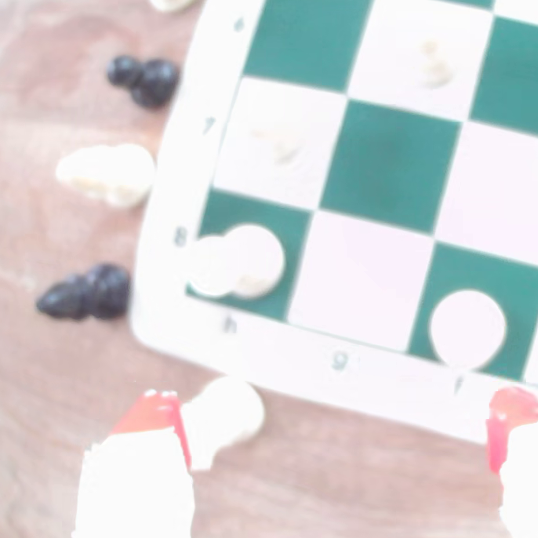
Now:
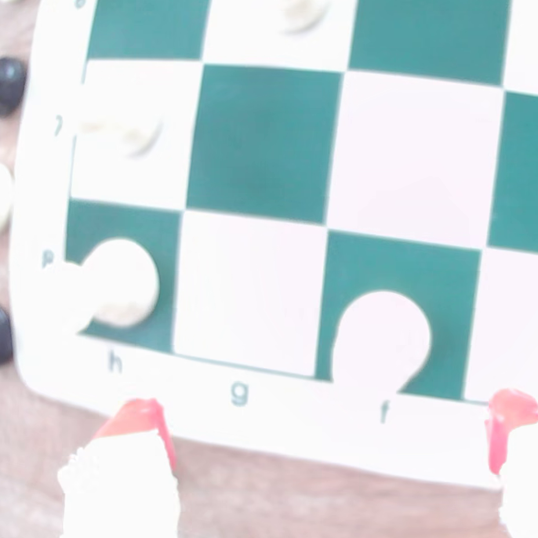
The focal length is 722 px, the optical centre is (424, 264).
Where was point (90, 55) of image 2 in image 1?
[245, 73]
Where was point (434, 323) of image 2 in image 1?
[509, 320]
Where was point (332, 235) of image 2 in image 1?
[438, 244]
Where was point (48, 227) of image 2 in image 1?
[185, 208]
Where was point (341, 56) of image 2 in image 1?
[463, 109]
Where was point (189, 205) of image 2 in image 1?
[322, 206]
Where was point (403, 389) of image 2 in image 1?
[476, 369]
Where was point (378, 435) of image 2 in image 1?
[449, 404]
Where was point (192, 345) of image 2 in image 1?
[305, 318]
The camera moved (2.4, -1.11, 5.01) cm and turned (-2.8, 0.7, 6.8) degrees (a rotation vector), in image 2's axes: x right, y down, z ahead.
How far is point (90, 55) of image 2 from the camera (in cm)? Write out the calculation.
Match in image 1: (245, 73)
Lens distortion: too large to triangulate
Depth by eye ≈ 18.4 cm
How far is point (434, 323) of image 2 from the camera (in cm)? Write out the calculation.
Match in image 1: (509, 320)
Lens distortion: small
With the camera's turn undone = (509, 320) rotated by (2.8, -0.7, -6.8) degrees = (504, 275)
Shift in x = 504 - 434 = 70 px
Pixels from centre = 504 - 424 = 80 px
Depth = (focal length × move right - pixels from centre × move ahead) / shift = (722 × 2.4 - 80 × 5.01) / 70 = (1732.8 - 400.8) / 70 = 1332 / 70 = 19.0 cm
